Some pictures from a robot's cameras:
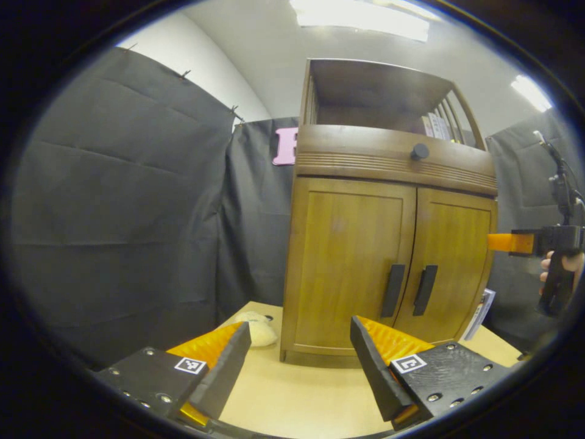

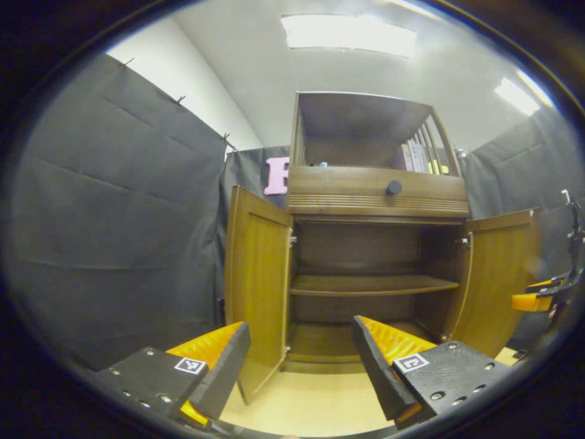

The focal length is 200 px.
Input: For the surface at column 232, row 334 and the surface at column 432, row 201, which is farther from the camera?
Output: the surface at column 432, row 201
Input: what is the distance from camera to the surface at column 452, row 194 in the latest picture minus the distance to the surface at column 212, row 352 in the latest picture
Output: 21.7 cm
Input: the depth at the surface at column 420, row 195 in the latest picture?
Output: 31.0 cm
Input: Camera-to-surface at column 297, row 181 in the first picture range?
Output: 39.2 cm
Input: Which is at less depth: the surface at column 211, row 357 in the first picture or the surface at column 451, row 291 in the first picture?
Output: the surface at column 211, row 357 in the first picture
